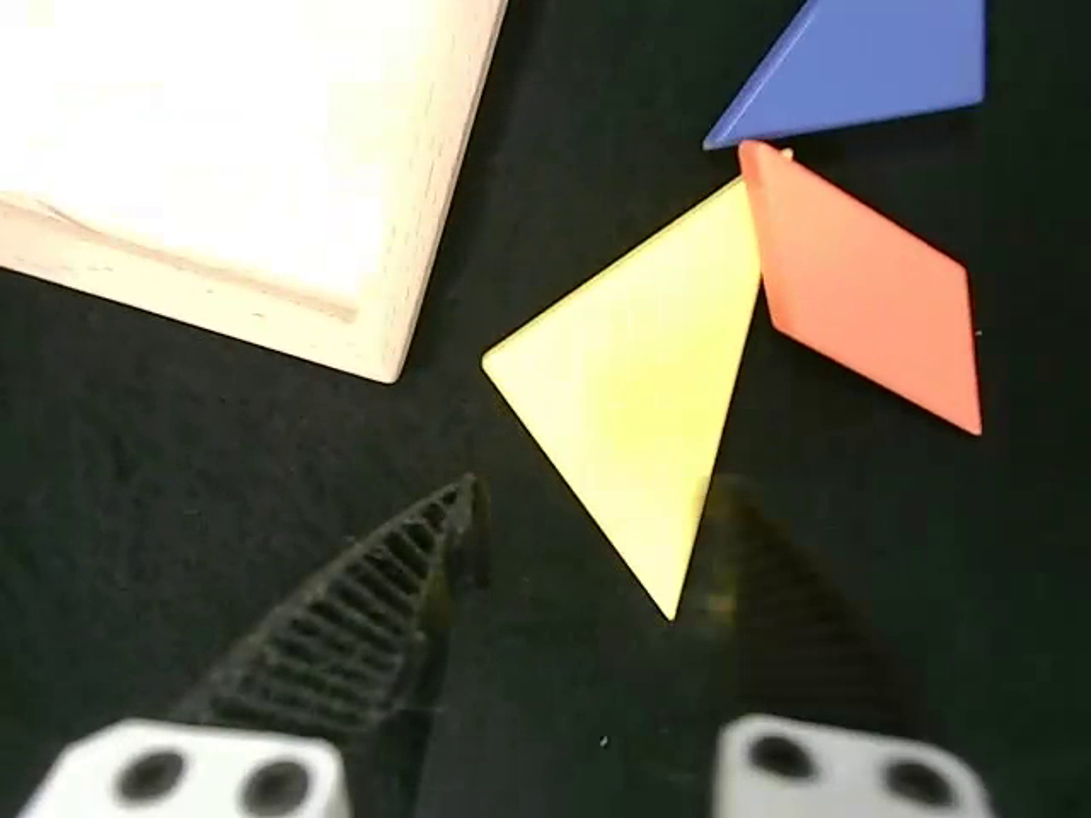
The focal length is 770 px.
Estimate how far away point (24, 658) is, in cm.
18.2
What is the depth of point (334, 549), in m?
0.174
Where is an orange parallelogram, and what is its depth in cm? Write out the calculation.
Location: (860, 317)
Edges: (819, 351), (900, 227)
Span in pixels = sqrt((900 - 819)^2 + (351 - 227)^2) = 148 px
Physical span ≈ 2.7 cm
Distance from the camera = focal length * physical span / span in pixels = 770 * 2.7 / 148 = 14.0 cm
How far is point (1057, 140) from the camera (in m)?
0.147
